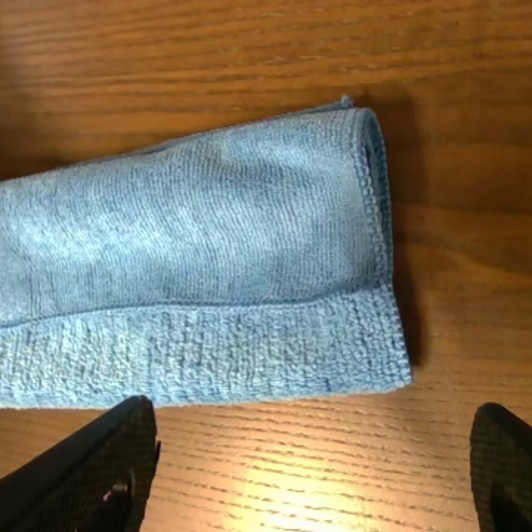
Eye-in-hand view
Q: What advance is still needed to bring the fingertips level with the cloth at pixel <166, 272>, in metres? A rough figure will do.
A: Still 0.10 metres.
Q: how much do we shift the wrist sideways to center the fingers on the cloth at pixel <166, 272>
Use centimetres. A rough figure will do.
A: Something like 6 centimetres left.
